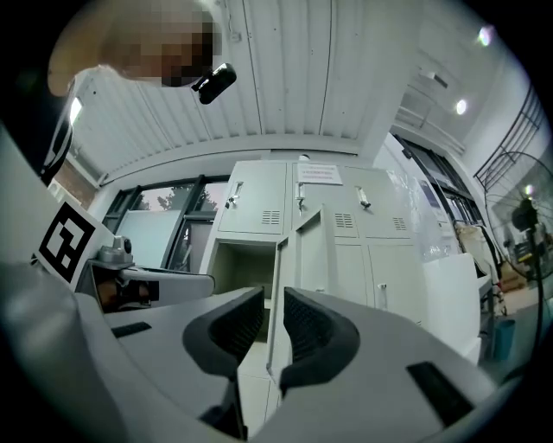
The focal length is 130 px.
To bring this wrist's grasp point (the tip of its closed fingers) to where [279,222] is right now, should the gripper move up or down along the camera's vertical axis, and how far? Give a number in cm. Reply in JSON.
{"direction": "up", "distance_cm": 5.5}

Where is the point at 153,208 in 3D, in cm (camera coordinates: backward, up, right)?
(-161.1, 24.0, -189.8)

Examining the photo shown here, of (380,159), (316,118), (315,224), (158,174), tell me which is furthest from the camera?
(158,174)

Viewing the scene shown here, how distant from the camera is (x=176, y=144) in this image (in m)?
1.516

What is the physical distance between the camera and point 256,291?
97mm

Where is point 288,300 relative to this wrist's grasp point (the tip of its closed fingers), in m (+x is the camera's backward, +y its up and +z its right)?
(0.009, -0.010, 0.018)

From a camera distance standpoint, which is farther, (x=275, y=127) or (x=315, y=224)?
(x=275, y=127)

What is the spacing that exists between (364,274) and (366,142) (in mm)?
1513

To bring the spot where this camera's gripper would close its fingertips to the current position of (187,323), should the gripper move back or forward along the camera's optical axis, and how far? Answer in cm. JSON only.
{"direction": "back", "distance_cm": 6.3}

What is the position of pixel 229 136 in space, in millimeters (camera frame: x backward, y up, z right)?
(-1489, 1147, -594)

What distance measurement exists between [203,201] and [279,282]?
1629 millimetres

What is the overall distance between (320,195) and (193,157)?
180.6cm

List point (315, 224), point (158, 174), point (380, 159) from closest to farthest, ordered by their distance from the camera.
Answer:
1. point (315, 224)
2. point (380, 159)
3. point (158, 174)

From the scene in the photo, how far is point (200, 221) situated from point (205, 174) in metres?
0.751

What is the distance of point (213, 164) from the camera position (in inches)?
61.37

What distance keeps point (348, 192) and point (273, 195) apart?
1.126ft

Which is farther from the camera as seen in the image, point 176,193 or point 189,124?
point 176,193

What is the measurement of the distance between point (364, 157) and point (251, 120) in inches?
56.36

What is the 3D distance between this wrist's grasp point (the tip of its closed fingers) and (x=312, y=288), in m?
0.143

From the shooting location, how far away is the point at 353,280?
1.216ft

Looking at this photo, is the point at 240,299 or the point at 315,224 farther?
the point at 315,224

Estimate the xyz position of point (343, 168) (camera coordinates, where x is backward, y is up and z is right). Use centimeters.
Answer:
(-62.3, 29.5, 36.8)

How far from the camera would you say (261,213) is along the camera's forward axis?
1.695ft

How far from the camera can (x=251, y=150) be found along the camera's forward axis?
1.459m

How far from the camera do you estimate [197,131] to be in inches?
54.95

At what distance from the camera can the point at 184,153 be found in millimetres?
1522

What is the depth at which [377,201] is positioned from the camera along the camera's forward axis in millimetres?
513
